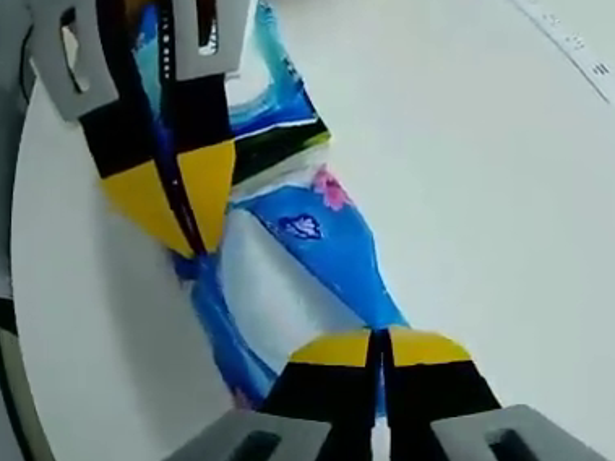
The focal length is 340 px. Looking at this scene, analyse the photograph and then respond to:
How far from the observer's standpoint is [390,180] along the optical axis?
210mm

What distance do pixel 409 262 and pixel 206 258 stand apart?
113mm

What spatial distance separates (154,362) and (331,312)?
0.128 m

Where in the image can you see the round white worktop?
[508,168]

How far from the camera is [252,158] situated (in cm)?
17.2

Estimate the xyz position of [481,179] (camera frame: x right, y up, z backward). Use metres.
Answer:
(0.114, 0.032, -0.203)

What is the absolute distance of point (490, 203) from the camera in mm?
197

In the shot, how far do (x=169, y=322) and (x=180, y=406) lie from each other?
0.172ft

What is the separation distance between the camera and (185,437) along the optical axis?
0.564 ft

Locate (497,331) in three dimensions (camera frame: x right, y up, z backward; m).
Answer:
(0.106, -0.064, -0.172)

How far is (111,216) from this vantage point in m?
0.222

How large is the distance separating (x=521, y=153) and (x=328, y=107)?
14.6cm

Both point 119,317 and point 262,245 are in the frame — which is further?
point 119,317

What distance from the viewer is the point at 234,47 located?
95 millimetres

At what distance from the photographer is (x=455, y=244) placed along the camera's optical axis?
0.192 m

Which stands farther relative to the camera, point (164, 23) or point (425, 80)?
point (425, 80)

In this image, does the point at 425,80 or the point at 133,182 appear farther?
the point at 425,80

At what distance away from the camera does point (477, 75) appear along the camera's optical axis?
23.2 centimetres
